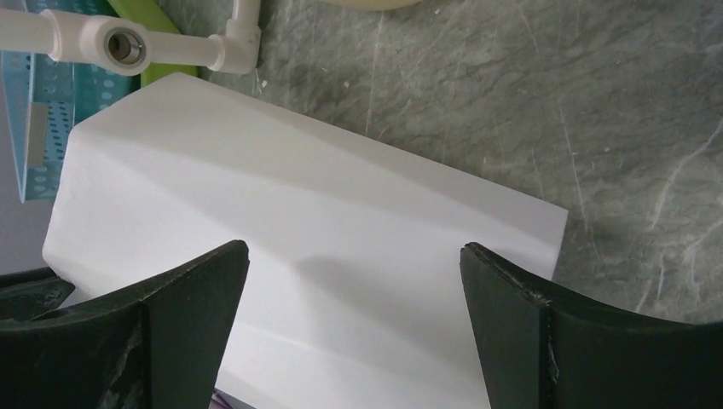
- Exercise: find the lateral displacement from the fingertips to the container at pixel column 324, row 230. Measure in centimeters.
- left: 1.6 cm
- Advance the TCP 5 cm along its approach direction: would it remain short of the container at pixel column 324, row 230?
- no
